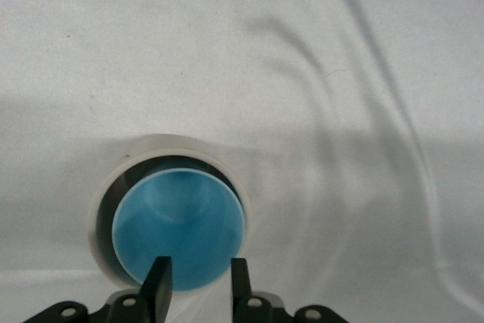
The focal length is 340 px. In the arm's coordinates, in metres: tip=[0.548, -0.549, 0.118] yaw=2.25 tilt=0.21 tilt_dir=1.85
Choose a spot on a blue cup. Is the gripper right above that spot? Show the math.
Blue cup: at (181, 214)
Where the gripper would land: (182, 214)
Error right in the image ≈ -0.001 m
Error up in the image ≈ 0.001 m
Image right, in the arm's axes = (cos(yaw), sin(yaw)) = (cos(2.25), sin(2.25)) = (-0.628, 0.778)
Image up, in the arm's axes = (-sin(yaw), cos(yaw)) = (-0.778, -0.628)
Move = error right × image right + error up × image up = -0.001 × (-0.628, 0.778) + 0.001 × (-0.778, -0.628) = (0.000, -0.001) m
Target = tip + move = (0.548, -0.549) + (0.000, -0.001) = (0.548, -0.550) m
Distance to move = √(0.000² + (-0.001)²) = 0.001 m
Lined up (within 0.02 m)? 0.001 < 0.02, so yes
